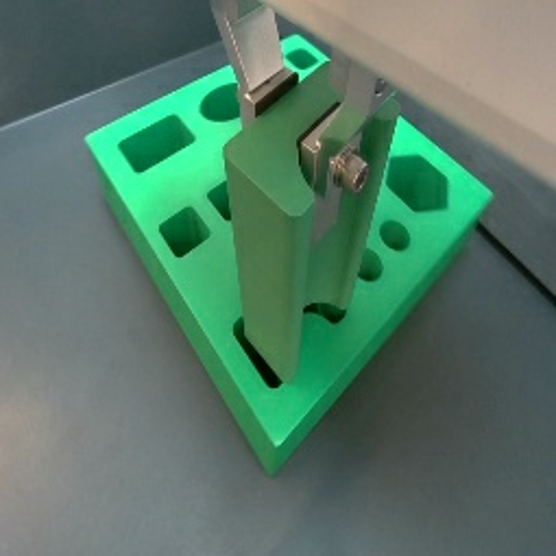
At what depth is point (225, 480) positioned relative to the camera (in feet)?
0.668

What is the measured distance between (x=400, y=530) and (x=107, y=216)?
0.279 metres

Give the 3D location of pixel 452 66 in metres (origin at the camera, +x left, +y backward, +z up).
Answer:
(-0.033, -0.064, 0.030)

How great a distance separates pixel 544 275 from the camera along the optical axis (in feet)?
0.932

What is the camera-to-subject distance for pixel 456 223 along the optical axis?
248mm

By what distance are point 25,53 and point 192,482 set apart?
1.102ft

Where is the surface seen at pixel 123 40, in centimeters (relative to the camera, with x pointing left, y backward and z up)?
(16.8, -36.2, 19.3)

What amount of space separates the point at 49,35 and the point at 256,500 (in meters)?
0.364

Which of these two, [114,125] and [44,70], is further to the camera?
[44,70]

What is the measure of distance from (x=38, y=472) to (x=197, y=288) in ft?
0.404

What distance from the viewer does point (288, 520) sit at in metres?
0.197

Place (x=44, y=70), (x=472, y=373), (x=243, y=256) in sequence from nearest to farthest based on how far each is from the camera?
(x=243, y=256), (x=472, y=373), (x=44, y=70)

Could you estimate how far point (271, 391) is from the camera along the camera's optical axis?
0.590ft

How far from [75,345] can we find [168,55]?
11.29 inches

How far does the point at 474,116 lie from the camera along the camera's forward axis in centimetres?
6.5

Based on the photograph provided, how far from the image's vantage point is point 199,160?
0.839 feet

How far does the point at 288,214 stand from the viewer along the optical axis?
10.8cm

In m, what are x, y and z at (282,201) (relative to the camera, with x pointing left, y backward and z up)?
(-0.001, -0.110, 0.018)

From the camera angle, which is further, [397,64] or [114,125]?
[114,125]

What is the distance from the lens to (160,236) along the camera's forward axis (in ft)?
0.723

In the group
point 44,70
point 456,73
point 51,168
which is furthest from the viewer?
point 44,70

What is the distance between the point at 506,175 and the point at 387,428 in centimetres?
20.4

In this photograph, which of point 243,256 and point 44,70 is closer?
point 243,256
